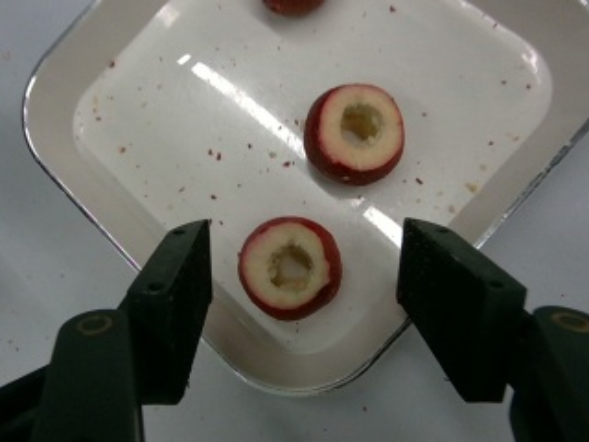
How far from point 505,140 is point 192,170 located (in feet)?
0.346

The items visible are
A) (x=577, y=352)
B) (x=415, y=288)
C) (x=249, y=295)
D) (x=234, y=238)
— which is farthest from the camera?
(x=234, y=238)

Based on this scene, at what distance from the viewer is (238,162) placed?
0.140 meters

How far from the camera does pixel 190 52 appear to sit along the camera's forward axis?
0.490 ft

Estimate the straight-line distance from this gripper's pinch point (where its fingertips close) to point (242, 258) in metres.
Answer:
0.019

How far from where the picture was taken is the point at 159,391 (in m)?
0.071

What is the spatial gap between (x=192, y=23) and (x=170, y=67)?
19mm

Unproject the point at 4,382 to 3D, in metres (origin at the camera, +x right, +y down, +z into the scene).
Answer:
(-0.107, 0.060, 0.141)

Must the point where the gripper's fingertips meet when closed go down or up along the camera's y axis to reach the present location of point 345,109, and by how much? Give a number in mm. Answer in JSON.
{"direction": "up", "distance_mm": 39}

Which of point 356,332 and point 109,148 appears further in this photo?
point 109,148

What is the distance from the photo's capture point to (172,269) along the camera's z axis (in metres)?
0.075

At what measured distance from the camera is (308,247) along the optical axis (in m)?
0.114

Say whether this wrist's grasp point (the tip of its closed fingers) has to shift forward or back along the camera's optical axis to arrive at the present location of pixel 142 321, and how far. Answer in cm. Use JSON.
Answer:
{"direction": "back", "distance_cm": 4.5}

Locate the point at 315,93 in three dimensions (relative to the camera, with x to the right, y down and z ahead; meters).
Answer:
(0.007, -0.045, 0.141)

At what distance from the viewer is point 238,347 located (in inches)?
4.90

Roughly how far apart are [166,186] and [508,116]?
0.118 meters

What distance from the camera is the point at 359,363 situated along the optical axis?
4.41 inches

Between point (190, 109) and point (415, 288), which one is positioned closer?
point (415, 288)

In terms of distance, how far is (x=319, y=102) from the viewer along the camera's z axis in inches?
4.70

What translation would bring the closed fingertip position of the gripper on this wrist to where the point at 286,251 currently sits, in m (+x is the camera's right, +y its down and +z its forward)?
(-0.005, 0.002, 0.005)

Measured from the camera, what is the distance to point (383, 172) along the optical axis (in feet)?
0.395

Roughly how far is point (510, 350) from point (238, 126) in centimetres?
10.8

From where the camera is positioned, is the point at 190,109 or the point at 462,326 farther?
the point at 190,109

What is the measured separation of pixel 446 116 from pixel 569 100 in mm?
35

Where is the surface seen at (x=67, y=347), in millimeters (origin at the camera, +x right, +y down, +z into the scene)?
(-35, 19, 59)

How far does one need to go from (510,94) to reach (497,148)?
0.019m

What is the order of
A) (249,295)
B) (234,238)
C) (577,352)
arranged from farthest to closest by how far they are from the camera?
(234,238) → (249,295) → (577,352)
